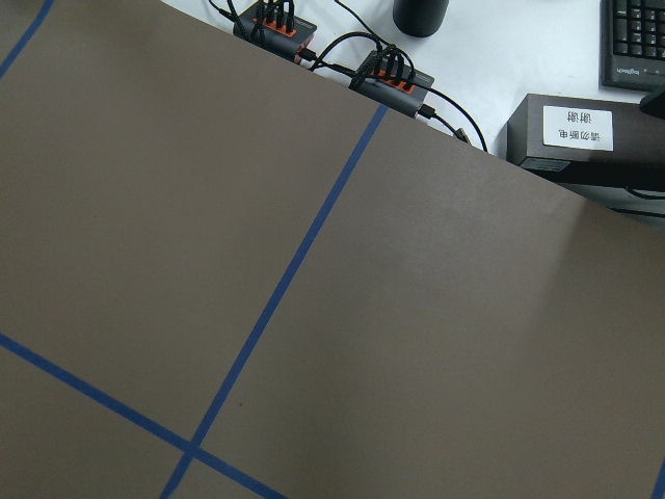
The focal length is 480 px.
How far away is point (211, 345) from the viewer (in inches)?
18.52

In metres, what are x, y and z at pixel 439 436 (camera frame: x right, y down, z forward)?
(0.100, 0.177, 0.451)

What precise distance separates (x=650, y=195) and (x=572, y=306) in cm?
23.5

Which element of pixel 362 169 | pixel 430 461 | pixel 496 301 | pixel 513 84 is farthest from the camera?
pixel 513 84

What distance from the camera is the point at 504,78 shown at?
0.641 metres

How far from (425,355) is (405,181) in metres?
0.179

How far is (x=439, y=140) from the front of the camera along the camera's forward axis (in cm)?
51.4

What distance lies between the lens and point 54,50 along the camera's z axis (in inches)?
21.30

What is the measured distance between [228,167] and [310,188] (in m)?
0.091

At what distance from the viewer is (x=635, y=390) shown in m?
0.458

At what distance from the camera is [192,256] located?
0.490m

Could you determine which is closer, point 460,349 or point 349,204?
point 460,349

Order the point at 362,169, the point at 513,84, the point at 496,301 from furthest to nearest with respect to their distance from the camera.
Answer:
the point at 513,84 > the point at 362,169 > the point at 496,301

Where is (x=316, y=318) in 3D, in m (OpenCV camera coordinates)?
(-0.016, 0.070, 0.475)

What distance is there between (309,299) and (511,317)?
0.201 m

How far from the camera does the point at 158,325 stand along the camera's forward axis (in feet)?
1.558

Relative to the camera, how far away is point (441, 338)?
47.0 centimetres

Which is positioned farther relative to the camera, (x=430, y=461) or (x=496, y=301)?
(x=496, y=301)

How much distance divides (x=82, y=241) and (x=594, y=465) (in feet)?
1.791

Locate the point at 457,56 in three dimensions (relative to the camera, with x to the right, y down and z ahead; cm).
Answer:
(16.9, -25.9, 64.9)

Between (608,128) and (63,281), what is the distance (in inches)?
24.49

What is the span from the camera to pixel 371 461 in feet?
1.466

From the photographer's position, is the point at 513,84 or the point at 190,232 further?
the point at 513,84
